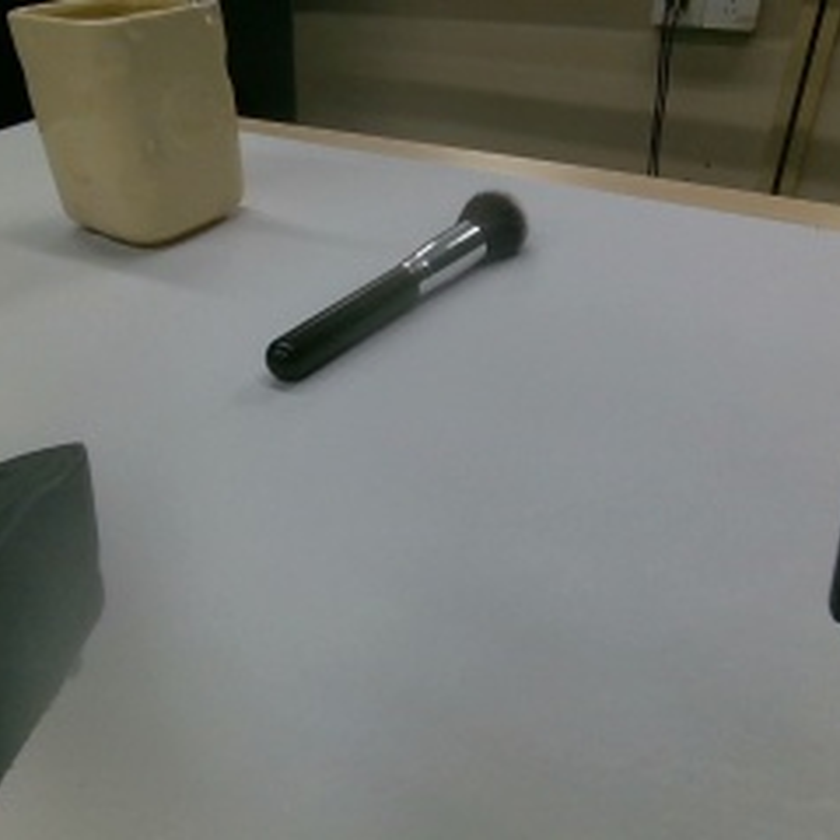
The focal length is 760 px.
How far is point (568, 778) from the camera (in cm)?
16.1
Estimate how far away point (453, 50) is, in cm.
152.8
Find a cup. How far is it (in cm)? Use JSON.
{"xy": [120, 57], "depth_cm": 33.9}
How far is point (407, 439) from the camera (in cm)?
25.8
